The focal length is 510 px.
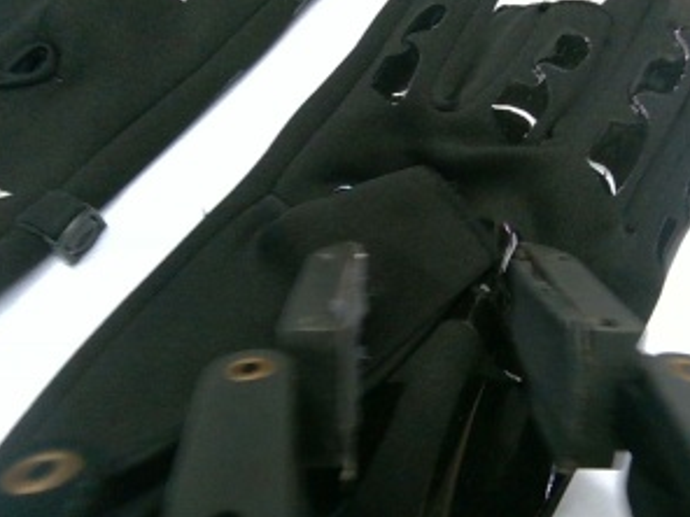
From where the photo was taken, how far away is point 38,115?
5.45 inches

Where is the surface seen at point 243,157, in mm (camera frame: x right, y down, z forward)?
(-27, -28, 142)

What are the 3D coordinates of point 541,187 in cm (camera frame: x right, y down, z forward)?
(3.8, -1.4, 9.4)

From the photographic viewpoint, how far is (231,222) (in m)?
0.112

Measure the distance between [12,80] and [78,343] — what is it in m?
0.070

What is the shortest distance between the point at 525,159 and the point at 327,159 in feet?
0.140

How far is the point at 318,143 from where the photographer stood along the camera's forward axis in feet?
0.404

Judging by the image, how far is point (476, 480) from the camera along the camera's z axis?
0.259ft

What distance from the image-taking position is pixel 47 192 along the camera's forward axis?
0.444ft

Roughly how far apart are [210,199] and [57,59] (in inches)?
2.16

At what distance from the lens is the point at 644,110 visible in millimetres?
113

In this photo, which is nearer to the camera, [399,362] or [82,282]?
[399,362]

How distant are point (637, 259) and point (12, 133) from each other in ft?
0.491

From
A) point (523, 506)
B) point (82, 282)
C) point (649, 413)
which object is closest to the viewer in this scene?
point (649, 413)

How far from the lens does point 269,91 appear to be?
15.1 cm

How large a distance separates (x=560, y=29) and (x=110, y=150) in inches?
4.75

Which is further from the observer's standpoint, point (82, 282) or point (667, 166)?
point (82, 282)

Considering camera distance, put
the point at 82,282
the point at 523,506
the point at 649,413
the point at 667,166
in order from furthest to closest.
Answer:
the point at 82,282
the point at 667,166
the point at 523,506
the point at 649,413

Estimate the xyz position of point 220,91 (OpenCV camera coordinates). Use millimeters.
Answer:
(-36, -49, 152)

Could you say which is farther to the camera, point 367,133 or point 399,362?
point 367,133

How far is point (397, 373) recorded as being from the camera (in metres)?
0.081

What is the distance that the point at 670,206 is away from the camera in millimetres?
108

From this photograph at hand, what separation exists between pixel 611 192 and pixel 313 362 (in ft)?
0.239
